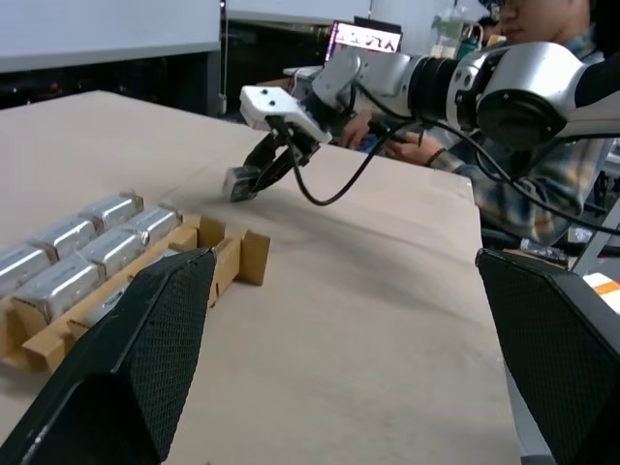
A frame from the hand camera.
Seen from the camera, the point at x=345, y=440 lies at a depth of 23.8cm.
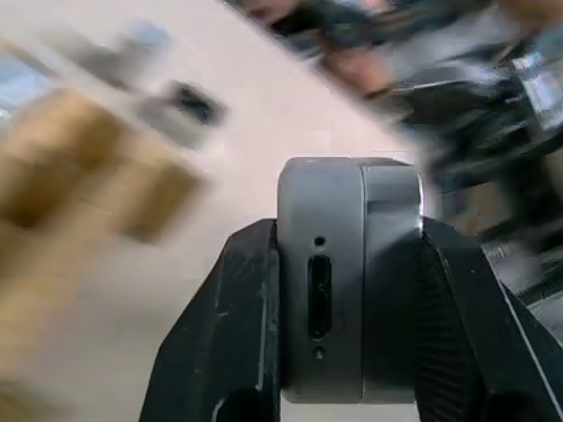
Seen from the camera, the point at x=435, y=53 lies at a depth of 90.8cm.
